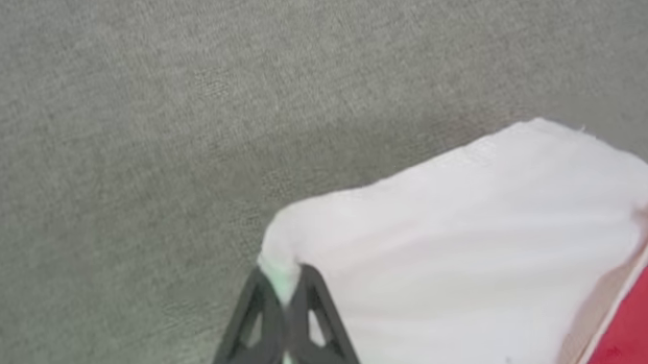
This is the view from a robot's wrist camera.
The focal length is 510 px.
### How far away does the surface at [106, 8] sit from the point where this was shot, in mm? Tell me briefly.
About 189 millimetres from the camera.

### how far is it the surface at [46, 59] to the surface at [128, 41]
(in mm) Answer in a sentence.
That's roughly 31 millimetres.

### Please report the distance between the lens and the surface at [128, 210]. (in mm) Tell me briefly.
175 millimetres from the camera.

### How far off is the surface at [106, 8] from the surface at [182, 301], in mm? Tell me briefly.
Looks like 114 millimetres.

### What's the z-distance of the surface at [182, 301] from the camera, in mm? Tell me briefly.
Estimated at 172 millimetres.

### How far from the camera would you say the surface at [174, 18] is, in mm? Tell me briefly.
About 192 millimetres.

### What is the depth value of the surface at [128, 41], in mm? Tell me briefly.
Estimated at 188 millimetres.

### What is the distance between the camera and the surface at [46, 59], in mm? Tell me briefly.
About 182 millimetres from the camera.

